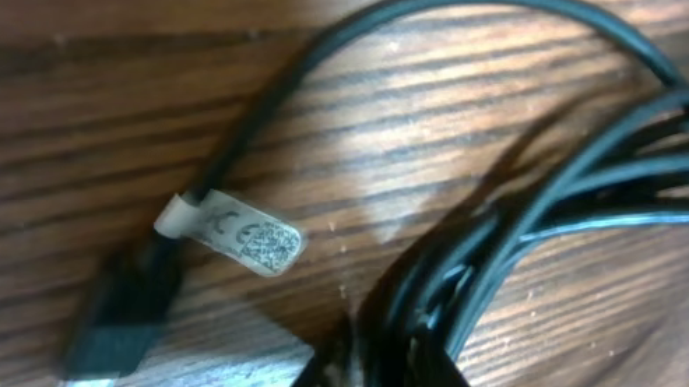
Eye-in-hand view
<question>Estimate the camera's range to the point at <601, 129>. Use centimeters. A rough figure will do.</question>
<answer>8 cm</answer>
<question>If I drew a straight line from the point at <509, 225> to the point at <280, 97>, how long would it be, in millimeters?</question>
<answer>46 mm</answer>
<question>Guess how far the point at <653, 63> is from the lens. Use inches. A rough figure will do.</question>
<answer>3 in</answer>
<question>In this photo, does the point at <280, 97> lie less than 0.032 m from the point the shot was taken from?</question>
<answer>no</answer>
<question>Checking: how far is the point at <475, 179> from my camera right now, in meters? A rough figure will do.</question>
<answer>0.08 m</answer>
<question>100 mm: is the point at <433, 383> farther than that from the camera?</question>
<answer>no</answer>
